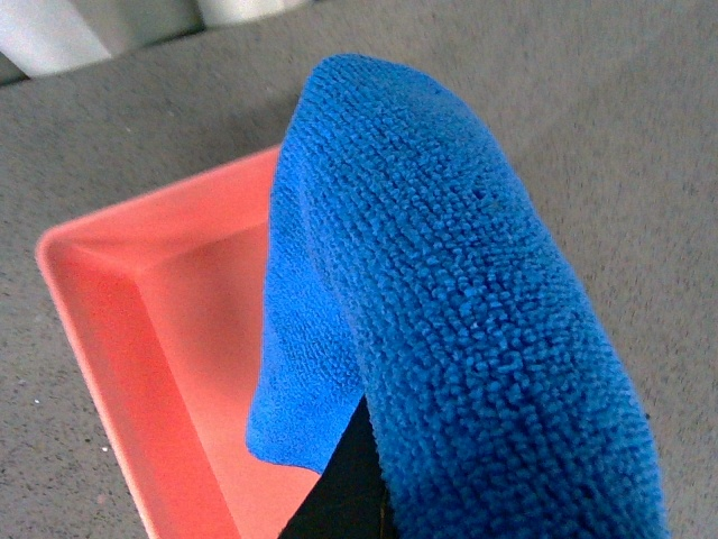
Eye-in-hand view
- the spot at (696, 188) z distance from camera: 390 millimetres
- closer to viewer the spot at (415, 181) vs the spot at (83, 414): the spot at (415, 181)
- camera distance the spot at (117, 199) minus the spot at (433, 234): 264 millimetres
